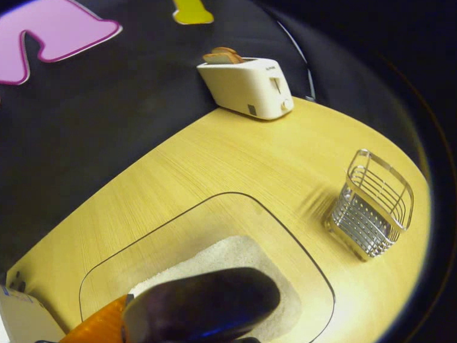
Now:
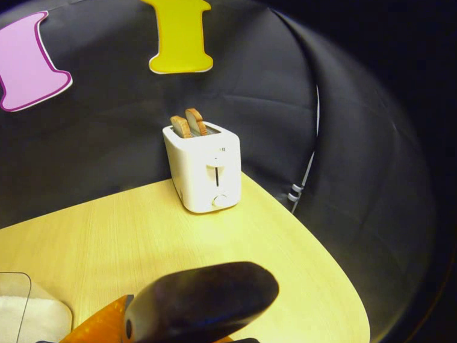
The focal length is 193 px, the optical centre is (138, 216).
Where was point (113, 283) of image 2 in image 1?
[265, 197]
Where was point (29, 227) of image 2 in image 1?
[98, 205]
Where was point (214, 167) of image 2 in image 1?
[274, 79]
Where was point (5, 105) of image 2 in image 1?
[45, 56]
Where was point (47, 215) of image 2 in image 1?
[113, 183]
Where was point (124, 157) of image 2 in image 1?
[179, 94]
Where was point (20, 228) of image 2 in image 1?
[86, 211]
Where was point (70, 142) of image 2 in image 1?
[126, 86]
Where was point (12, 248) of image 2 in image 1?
[94, 233]
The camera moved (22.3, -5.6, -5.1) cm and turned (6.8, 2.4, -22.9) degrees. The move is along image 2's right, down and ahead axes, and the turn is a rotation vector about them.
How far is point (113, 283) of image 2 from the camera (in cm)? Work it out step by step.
Same point in image 1: (265, 197)
Lens distortion: too large to triangulate
Depth by eye ~ 31.2 cm
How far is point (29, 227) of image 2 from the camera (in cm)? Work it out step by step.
Same point in image 1: (98, 205)
Lens distortion: too large to triangulate
Depth by eye ~ 52.2 cm
